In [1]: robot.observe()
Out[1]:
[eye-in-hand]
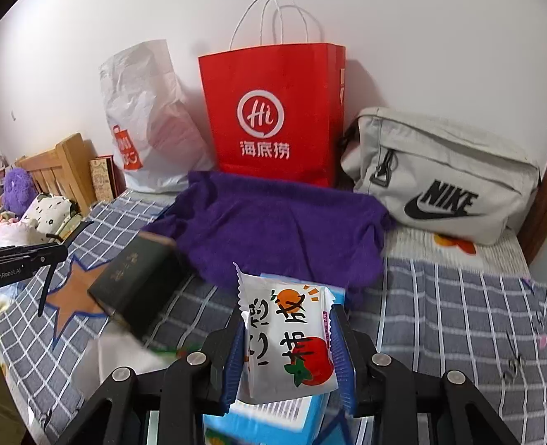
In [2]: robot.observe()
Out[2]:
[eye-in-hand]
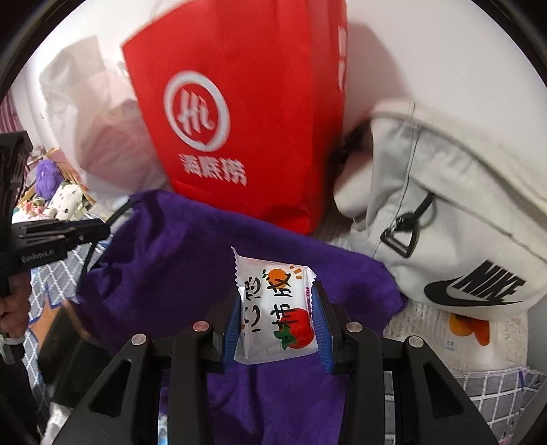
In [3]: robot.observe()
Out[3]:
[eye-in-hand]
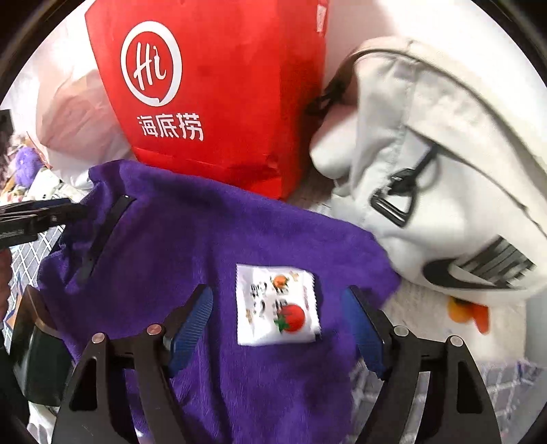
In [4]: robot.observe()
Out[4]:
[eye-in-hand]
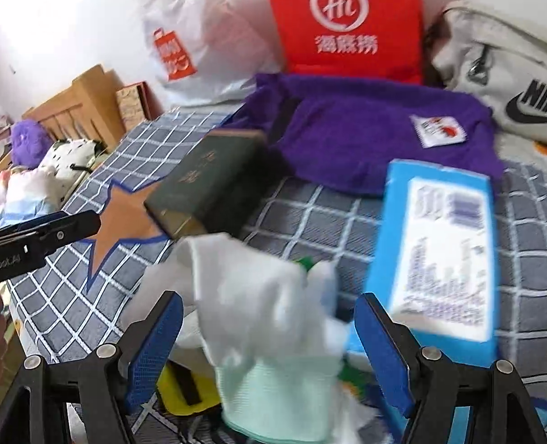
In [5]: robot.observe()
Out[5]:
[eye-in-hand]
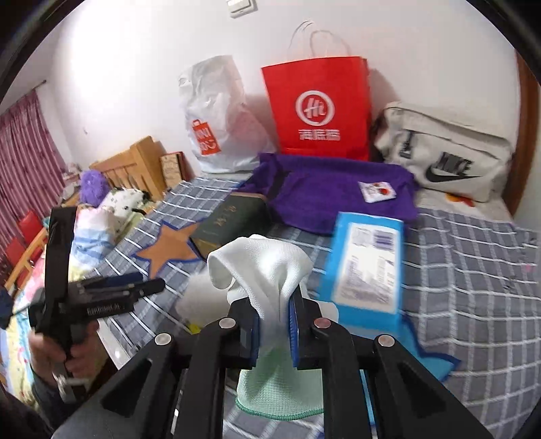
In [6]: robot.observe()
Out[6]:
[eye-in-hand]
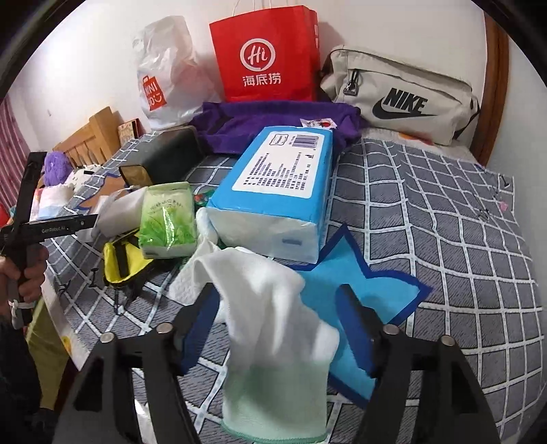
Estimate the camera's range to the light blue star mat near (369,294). about 146 millimetres
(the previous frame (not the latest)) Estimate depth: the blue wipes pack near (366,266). about 205 millimetres
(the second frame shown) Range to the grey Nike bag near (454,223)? about 121 millimetres
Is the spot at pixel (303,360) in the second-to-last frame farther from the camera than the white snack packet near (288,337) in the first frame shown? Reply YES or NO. NO
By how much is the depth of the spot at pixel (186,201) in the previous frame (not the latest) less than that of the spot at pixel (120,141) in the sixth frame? 240 millimetres
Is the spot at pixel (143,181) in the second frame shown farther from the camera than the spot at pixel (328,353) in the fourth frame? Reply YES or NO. YES
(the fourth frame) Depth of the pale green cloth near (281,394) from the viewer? about 129 millimetres
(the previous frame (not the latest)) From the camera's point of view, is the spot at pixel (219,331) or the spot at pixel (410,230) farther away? the spot at pixel (410,230)
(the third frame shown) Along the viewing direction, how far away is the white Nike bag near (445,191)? about 102 millimetres
